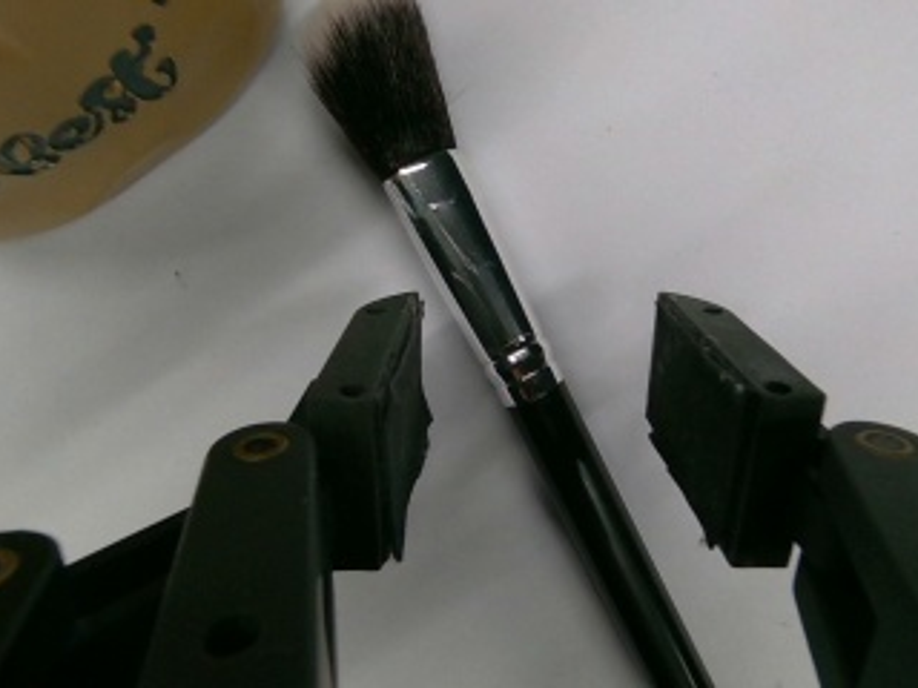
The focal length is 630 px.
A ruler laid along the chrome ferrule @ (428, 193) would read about 4.5 centimeters.
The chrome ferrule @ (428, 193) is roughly 1.0 centimeters across.
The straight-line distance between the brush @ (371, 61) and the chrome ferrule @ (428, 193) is 2.3 centimeters.
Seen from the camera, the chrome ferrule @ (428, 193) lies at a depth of 10.6 centimeters.
